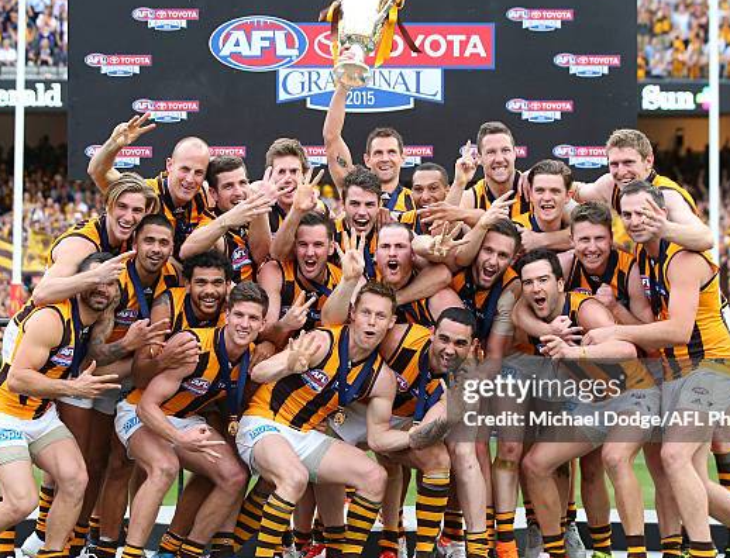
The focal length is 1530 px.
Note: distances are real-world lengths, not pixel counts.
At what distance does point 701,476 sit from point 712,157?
673 centimetres

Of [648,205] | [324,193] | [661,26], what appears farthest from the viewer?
[661,26]

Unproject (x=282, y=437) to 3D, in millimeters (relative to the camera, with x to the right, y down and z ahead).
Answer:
(-355, 683, 6570)

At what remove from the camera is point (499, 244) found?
6.87m

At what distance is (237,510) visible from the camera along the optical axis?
6853mm

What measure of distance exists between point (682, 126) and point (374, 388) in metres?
18.3

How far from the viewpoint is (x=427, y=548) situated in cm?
668

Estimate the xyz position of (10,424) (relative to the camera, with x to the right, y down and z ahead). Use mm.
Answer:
(-1504, 619, 6480)

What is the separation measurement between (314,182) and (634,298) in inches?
60.2

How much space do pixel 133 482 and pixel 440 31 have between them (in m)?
4.67

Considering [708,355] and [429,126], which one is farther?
[429,126]

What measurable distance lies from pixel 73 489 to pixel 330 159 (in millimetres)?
2482

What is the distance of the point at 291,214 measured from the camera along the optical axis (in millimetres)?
6839

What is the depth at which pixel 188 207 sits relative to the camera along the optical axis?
23.6 ft

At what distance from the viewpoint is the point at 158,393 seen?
6581mm

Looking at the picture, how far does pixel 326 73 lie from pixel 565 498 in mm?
4479

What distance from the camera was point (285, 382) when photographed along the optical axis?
6685mm

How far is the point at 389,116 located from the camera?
10.9 meters

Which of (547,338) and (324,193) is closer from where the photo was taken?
(547,338)

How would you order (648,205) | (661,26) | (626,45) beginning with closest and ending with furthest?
(648,205), (626,45), (661,26)

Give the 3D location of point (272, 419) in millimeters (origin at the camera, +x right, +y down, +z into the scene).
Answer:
(-402, 610, 6645)

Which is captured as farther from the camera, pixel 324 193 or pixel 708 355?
pixel 324 193

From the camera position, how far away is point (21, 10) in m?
13.7
